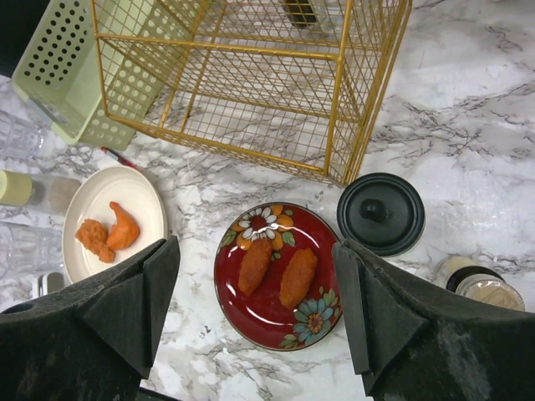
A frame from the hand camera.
In a horizontally flipped print of this photo, which half, right or left, should you tell a friend to check for the black lid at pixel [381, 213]?

Left.

To move the black lid away from the middle of the image, do I slide it left or right?

Right.

To blur out the white plate at pixel [119, 184] for privacy, which half of the image should I blur, left or right?

Left.

